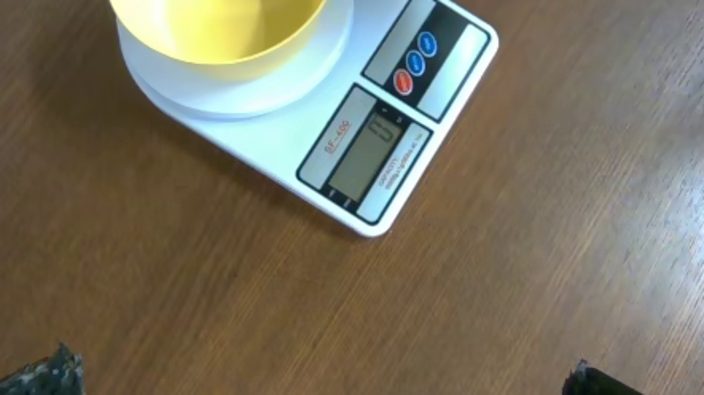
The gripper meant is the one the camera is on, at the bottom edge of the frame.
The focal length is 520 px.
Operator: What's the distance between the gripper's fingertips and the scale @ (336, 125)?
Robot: about 22.4 centimeters
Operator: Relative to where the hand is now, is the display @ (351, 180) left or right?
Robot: right
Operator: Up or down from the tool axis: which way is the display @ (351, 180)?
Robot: down
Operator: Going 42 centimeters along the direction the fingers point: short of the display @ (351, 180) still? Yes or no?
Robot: no
